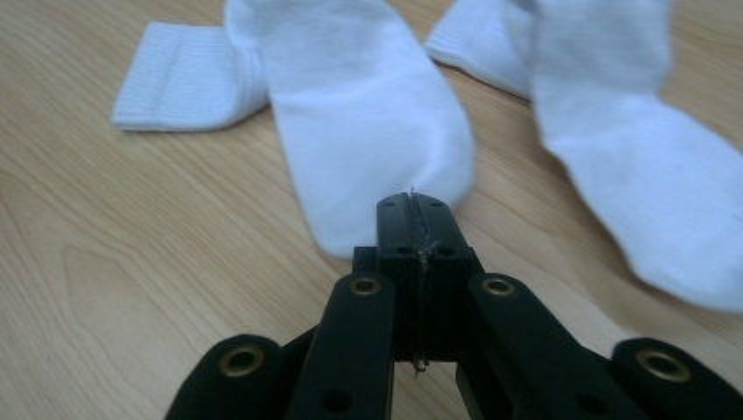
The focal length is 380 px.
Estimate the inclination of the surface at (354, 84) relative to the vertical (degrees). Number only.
83
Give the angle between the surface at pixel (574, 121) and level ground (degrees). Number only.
24
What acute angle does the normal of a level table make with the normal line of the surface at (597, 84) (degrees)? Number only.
50
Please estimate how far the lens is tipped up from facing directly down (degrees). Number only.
27
